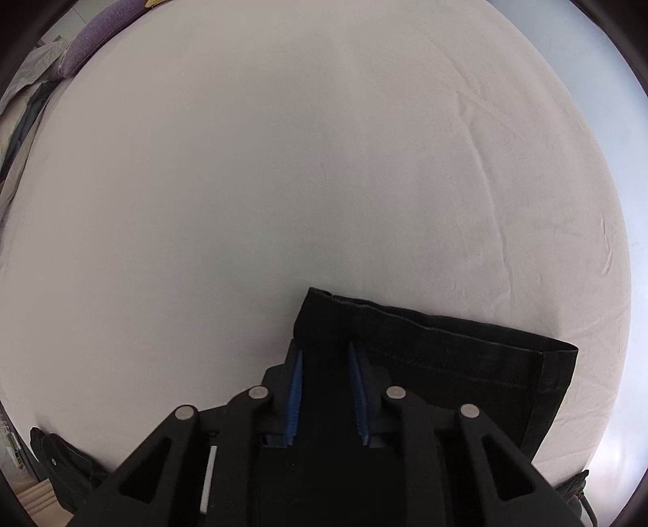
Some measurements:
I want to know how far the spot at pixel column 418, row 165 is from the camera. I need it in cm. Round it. around 17 centimetres
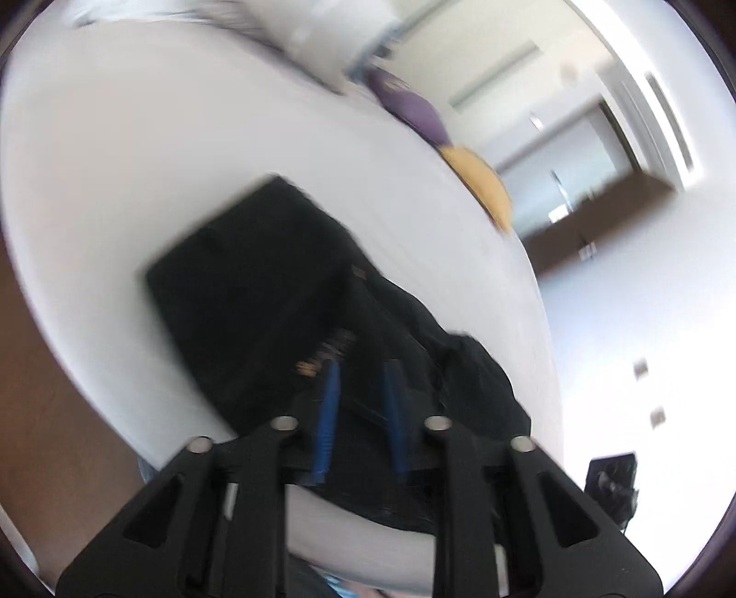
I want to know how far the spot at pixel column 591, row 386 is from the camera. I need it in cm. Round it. around 138 centimetres
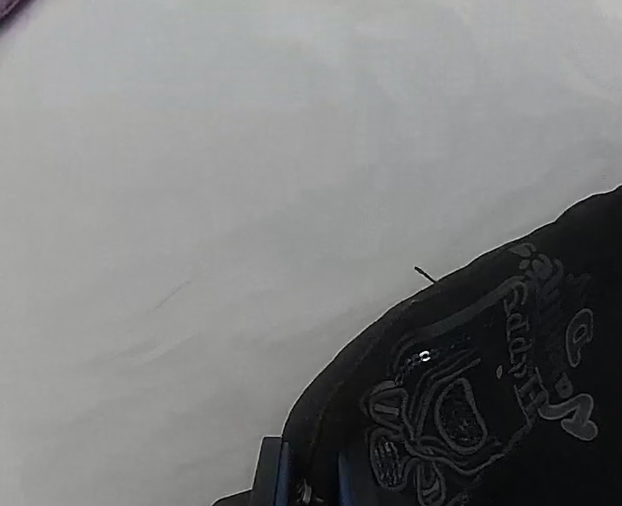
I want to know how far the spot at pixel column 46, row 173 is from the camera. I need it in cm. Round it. around 33 centimetres
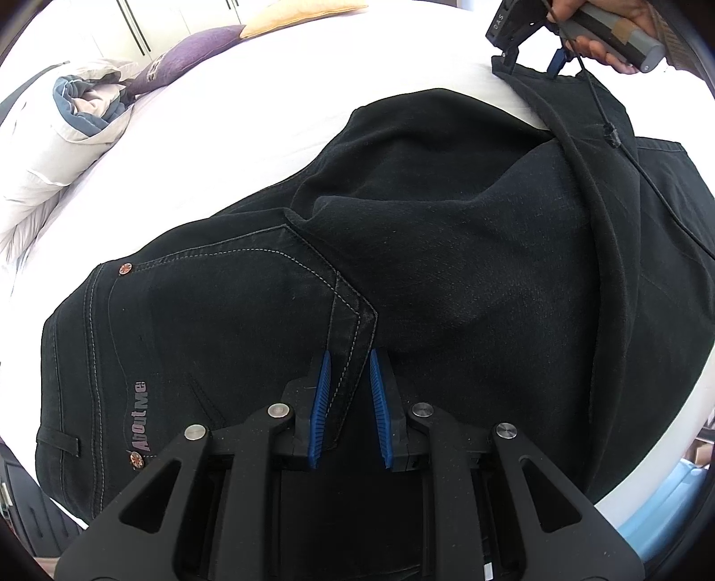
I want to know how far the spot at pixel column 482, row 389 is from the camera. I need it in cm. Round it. around 12 centimetres
